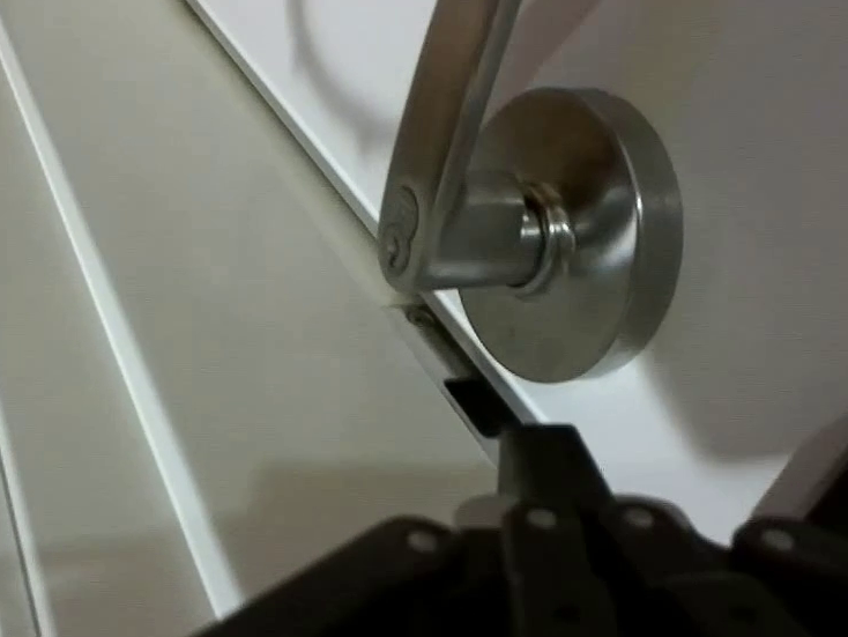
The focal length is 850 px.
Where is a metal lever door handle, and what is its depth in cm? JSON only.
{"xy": [533, 199], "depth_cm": 24.6}
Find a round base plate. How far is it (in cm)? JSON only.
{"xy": [568, 139], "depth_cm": 24.2}
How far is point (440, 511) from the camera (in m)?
0.252
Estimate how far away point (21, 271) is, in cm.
29.3
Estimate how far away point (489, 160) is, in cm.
26.6
